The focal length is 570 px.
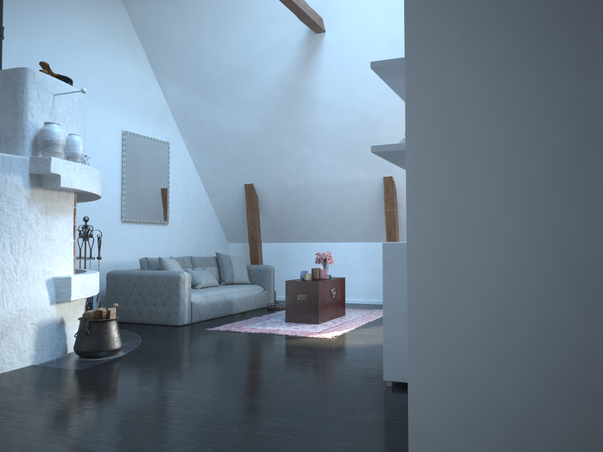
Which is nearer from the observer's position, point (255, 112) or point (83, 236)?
point (83, 236)

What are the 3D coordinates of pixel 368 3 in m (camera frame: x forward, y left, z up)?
(6.50, -0.77, 2.56)

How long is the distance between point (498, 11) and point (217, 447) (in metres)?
2.11

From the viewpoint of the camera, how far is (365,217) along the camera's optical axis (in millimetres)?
8546

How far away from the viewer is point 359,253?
890 cm

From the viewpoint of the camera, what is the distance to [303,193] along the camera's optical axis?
340 inches

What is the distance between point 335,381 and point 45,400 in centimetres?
178

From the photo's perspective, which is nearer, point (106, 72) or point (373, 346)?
point (373, 346)

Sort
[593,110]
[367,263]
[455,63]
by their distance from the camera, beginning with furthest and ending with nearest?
1. [367,263]
2. [455,63]
3. [593,110]

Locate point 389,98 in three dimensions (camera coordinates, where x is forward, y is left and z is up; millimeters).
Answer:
(7177, -1117, 1616)

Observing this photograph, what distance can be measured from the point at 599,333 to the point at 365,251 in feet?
25.8

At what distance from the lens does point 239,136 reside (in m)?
8.29

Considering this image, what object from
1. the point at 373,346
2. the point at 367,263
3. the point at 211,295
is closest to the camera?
the point at 373,346

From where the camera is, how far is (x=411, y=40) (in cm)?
161

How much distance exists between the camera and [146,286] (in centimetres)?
656

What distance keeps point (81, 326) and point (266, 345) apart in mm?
1582

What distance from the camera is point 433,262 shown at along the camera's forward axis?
1498mm

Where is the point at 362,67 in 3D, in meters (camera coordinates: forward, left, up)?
(7.02, -0.76, 1.96)

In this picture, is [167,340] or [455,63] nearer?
[455,63]

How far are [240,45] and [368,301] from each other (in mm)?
4211

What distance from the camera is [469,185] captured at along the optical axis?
4.47ft

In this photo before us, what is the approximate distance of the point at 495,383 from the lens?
1271 millimetres

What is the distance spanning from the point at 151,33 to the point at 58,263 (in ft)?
13.5
